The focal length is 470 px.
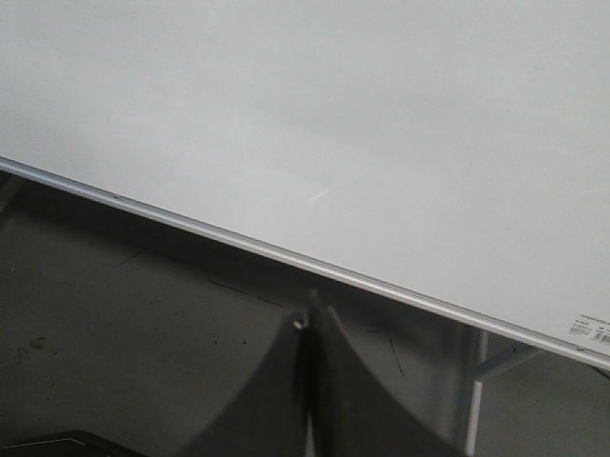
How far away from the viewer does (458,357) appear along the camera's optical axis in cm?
113.9

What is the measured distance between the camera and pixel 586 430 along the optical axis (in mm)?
1053

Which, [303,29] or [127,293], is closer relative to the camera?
[303,29]

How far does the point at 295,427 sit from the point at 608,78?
1.319 ft

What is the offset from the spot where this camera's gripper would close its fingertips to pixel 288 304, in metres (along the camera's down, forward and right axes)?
(0.187, 1.068, -0.038)

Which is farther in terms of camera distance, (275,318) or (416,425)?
(275,318)

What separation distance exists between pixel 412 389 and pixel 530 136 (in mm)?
841

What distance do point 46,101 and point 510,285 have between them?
20.08 inches

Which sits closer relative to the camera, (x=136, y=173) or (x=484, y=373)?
(x=136, y=173)

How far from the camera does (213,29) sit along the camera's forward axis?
0.419 m

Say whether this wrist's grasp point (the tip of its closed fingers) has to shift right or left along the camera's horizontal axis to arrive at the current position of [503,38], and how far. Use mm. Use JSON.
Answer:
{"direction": "right", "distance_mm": 153}

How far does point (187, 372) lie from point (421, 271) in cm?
77.7

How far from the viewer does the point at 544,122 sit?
1.277 ft

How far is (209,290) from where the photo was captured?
1.191 metres

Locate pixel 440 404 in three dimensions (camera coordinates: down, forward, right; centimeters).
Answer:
(42.7, 108.1, 31.7)

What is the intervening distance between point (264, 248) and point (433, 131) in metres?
0.214

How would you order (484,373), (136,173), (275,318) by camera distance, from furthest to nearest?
(275,318)
(484,373)
(136,173)

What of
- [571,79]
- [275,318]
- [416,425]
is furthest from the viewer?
[275,318]

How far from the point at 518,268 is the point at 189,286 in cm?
89.9

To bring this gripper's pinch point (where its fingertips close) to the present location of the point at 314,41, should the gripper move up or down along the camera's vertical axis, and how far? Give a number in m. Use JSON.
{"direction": "up", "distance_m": 0.182}

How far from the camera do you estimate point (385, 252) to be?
481 mm

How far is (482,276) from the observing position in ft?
1.534

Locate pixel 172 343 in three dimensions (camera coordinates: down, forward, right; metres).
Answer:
(0.298, 1.119, -0.306)

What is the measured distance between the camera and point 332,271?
1.648ft

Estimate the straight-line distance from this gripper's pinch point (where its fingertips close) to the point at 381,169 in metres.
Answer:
0.342

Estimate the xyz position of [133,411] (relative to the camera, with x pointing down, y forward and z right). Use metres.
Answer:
(0.423, 1.031, -0.366)

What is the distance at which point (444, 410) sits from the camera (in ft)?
3.524
